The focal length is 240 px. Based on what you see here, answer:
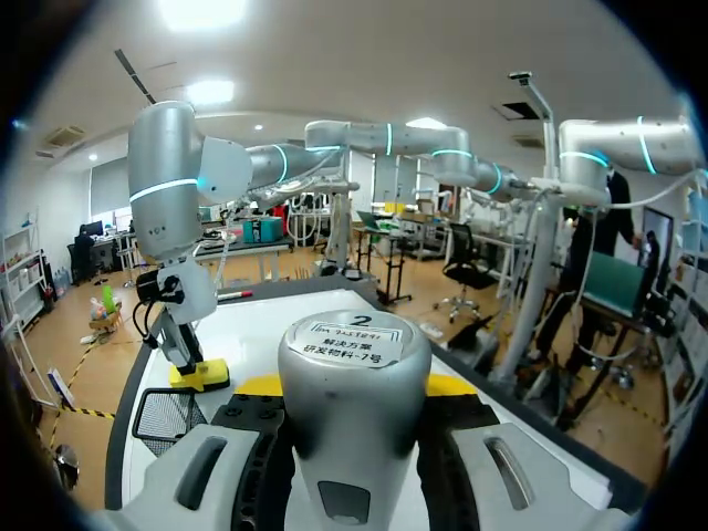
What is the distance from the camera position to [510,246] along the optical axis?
2515mm

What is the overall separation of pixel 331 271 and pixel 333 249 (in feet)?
0.797

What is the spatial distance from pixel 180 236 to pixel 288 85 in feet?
10.705

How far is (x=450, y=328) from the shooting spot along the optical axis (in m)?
2.002

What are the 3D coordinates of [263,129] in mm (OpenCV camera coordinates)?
(-1889, -2838, 3698)

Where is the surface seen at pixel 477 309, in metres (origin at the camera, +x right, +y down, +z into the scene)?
(1.296, 0.388, 2.340)

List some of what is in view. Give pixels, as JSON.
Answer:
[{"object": "probe", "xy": [352, 364]}]

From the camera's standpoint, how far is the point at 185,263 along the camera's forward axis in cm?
23.0

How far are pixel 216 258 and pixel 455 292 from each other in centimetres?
269.5

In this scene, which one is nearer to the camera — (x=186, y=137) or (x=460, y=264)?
(x=186, y=137)

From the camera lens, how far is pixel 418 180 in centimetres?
499.6

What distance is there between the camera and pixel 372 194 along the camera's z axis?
4827mm

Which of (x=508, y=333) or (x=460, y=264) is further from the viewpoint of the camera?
(x=460, y=264)

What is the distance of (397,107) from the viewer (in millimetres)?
3018

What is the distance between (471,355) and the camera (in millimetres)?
1110

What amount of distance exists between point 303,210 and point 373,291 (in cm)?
285.0

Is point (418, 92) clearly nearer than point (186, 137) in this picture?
No

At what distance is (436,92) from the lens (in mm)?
2281
